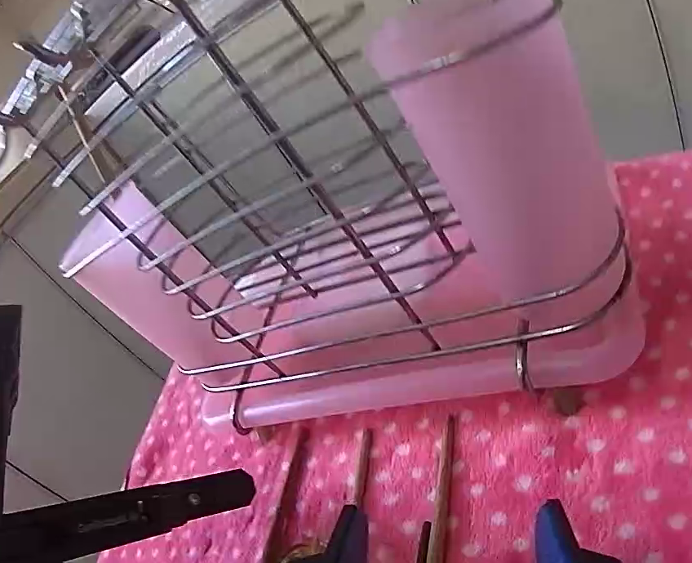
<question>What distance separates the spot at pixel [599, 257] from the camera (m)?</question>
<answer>around 0.166 m</answer>
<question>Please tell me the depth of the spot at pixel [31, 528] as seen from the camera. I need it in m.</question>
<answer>around 0.134 m</answer>
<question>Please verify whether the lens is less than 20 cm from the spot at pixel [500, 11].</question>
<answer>yep</answer>
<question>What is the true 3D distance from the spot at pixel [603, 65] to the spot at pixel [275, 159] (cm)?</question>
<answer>around 69.7 cm</answer>
